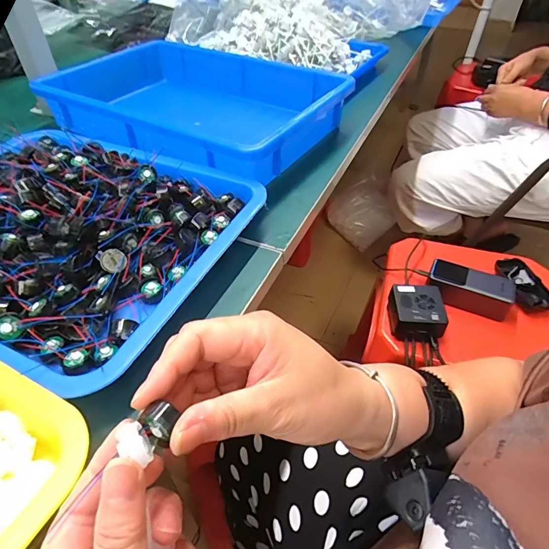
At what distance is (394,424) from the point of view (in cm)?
25.2

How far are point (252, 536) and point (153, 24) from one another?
1.015 metres

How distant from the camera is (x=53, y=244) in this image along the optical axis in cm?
31.8

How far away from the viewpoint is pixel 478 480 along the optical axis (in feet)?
0.638

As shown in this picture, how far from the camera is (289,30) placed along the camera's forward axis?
643mm

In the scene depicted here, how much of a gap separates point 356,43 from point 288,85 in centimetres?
27.5

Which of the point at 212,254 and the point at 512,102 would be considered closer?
the point at 212,254

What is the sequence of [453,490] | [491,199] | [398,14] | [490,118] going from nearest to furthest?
[453,490]
[398,14]
[491,199]
[490,118]

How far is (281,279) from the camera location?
53.00 inches

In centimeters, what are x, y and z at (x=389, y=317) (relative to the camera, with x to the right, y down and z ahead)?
(18.2, 6.9, 62.7)

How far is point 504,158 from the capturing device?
92.9 cm

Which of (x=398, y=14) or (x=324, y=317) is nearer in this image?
(x=398, y=14)

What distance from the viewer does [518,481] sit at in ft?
0.603

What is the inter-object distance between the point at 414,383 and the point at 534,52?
3.565 feet

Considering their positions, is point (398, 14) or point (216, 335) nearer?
point (216, 335)

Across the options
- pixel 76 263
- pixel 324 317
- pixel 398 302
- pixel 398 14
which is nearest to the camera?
pixel 76 263

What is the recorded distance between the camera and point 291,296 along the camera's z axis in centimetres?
132.3

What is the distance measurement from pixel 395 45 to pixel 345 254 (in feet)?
2.257

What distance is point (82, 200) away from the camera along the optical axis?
1.115ft

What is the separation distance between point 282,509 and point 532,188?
84.3 centimetres

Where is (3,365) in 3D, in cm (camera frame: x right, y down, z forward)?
(-17.1, 5.8, 24.8)

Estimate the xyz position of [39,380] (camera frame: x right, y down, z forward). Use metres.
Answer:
(-0.144, 0.065, 0.241)

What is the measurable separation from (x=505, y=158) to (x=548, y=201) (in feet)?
0.447
